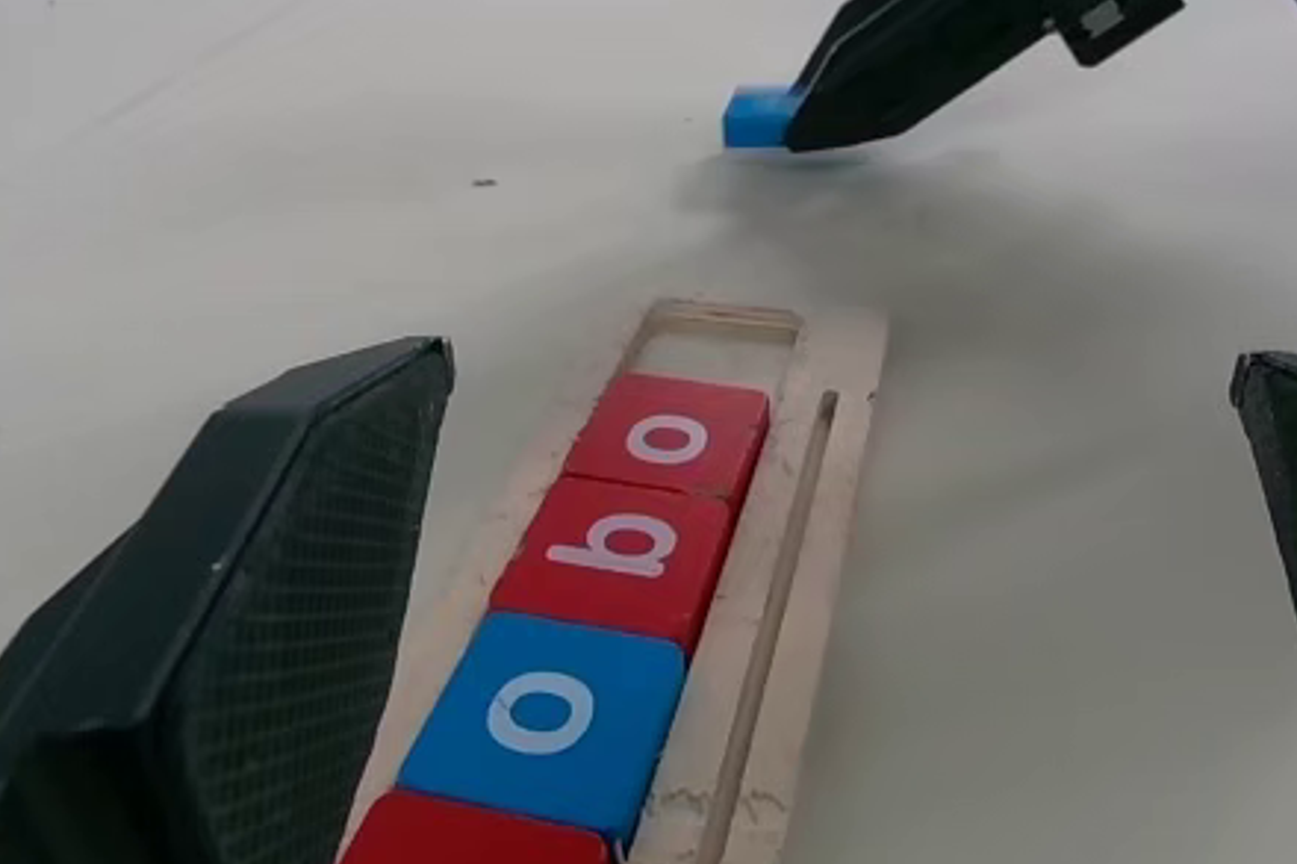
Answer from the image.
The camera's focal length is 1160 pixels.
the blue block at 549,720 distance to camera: 163 millimetres
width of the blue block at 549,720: 32 millimetres
